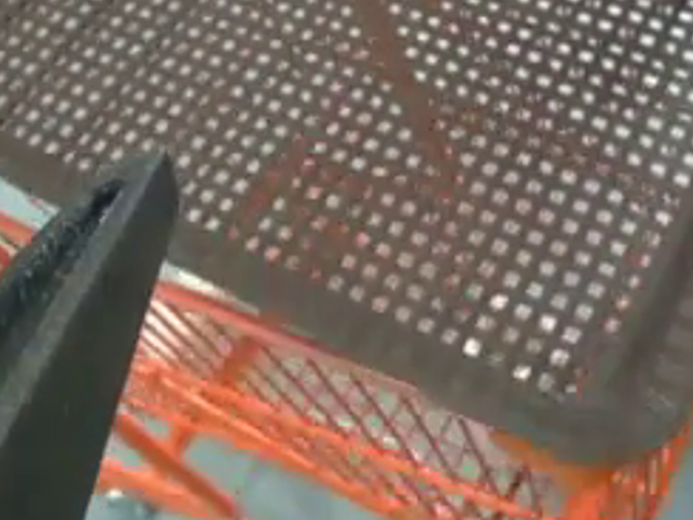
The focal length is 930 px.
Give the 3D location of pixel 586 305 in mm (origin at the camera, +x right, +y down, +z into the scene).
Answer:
(98, 18, 368)

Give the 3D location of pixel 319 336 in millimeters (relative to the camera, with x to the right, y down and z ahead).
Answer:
(-8, 24, 301)

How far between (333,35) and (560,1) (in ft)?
0.374

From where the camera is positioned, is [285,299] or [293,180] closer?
[285,299]

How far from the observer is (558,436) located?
10.66 inches

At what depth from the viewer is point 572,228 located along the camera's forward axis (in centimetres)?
38.9

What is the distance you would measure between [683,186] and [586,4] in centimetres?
11.4

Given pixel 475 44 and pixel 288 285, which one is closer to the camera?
pixel 288 285

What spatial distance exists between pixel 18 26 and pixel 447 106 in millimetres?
234

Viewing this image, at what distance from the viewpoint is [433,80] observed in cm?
43.8

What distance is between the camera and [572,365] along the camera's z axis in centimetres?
35.7

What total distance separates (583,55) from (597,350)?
15.1 centimetres

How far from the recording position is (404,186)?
413mm

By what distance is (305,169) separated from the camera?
428 mm

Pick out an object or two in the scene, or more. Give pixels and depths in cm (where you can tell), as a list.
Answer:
- brown basket [265,149]: 43.9 cm
- orange cart [265,404]

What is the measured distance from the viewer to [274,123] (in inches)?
17.47

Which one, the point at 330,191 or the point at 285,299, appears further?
the point at 330,191

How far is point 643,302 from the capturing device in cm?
36.4
